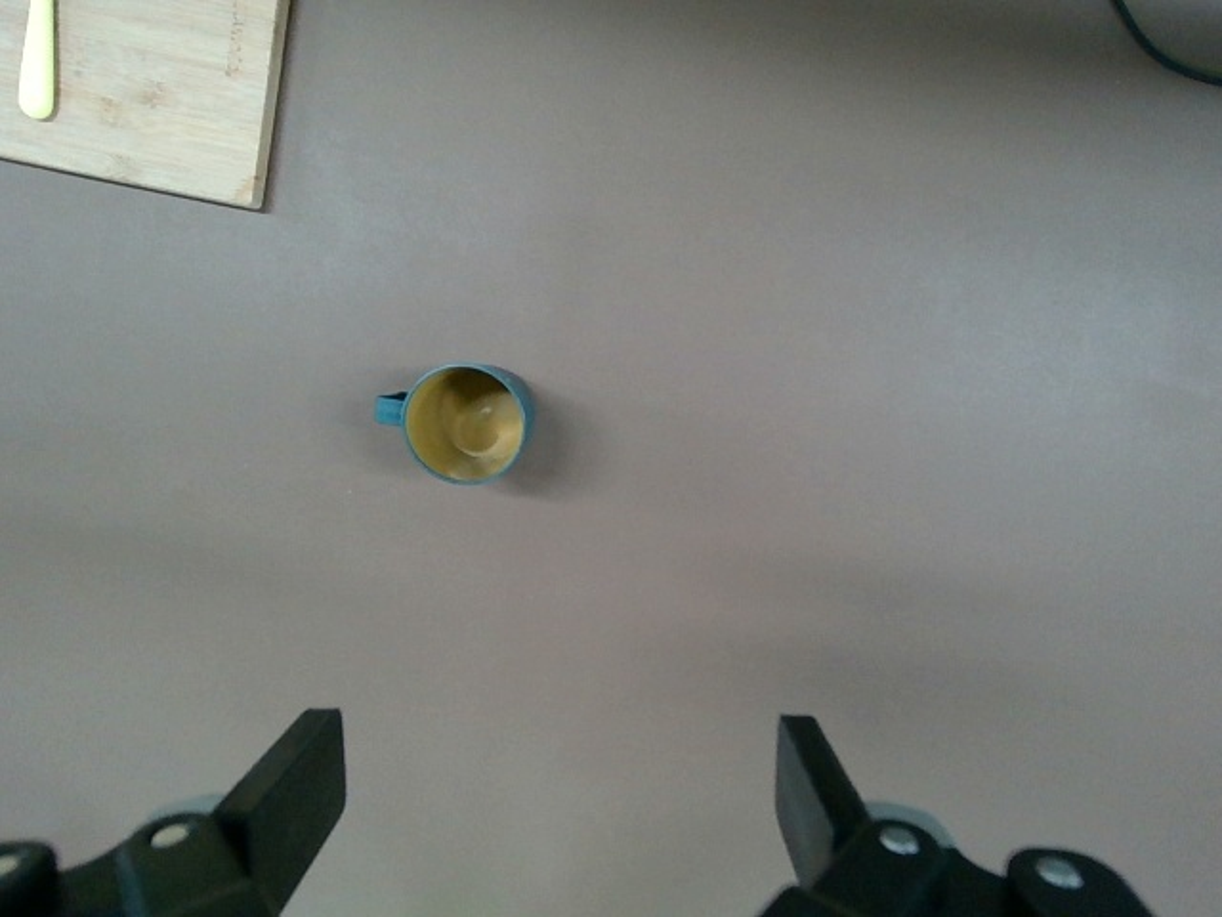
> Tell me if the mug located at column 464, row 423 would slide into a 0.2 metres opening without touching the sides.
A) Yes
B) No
A) Yes
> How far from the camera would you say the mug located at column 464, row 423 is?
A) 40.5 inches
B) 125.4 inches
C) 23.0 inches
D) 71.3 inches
C) 23.0 inches
